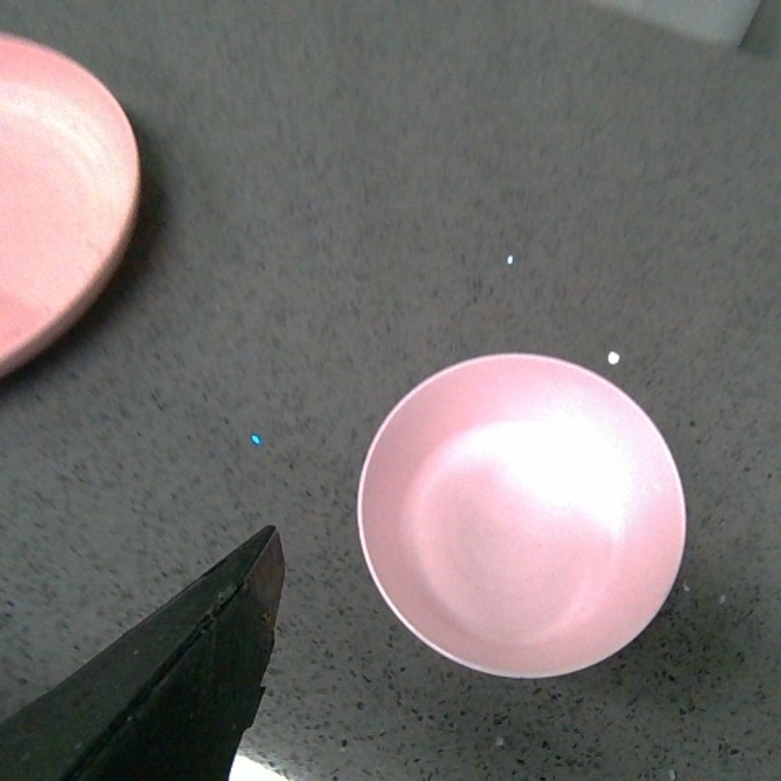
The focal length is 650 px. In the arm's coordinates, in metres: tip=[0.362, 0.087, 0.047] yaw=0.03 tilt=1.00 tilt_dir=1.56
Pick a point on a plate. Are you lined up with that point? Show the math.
Plate: pixel (51, 161)
Going straight down, the gripper lands at: (480, 646)
Offset right in the picture ≈ -0.228 m
Offset up in the picture ≈ 0.237 m
Picture right, in the arm's axes = (cos(yaw), sin(yaw)) = (cos(0.03), sin(0.03)) = (1.000, 0.030)
Picture up, in the arm's axes = (-sin(yaw), cos(yaw)) = (-0.030, 1.000)
Move = offset right × picture right + offset up × picture up = -0.228 × (1.000, 0.030) + 0.237 × (-0.030, 1.000) = (-0.235, 0.230) m
New position = tip + move = (0.362, 0.087) + (-0.235, 0.230) = (0.127, 0.317) m
Distance to move = √((-0.235)² + 0.230²) = 0.329 m
Lined up (within 0.02 m)? 0.329 ≥ 0.02, so no
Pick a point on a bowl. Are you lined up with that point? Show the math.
Bowl: pixel (521, 505)
Going straight down, the gripper lands at: (480, 646)
Offset right in the picture ≈ 0.019 m
Offset up in the picture ≈ 0.059 m
Picture right, in the arm's axes = (cos(yaw), sin(yaw)) = (cos(0.03), sin(0.03)) = (1.000, 0.030)
Picture up, in the arm's axes = (-sin(yaw), cos(yaw)) = (-0.030, 1.000)
Move = offset right × picture right + offset up × picture up = 0.019 × (1.000, 0.030) + 0.059 × (-0.030, 1.000) = (0.017, 0.060) m
New position = tip + move = (0.362, 0.087) + (0.017, 0.060) = (0.379, 0.147) m
Distance to move = √(0.017² + 0.060²) = 0.062 m
Lined up (within 0.02 m)? 0.062 ≥ 0.02, so no
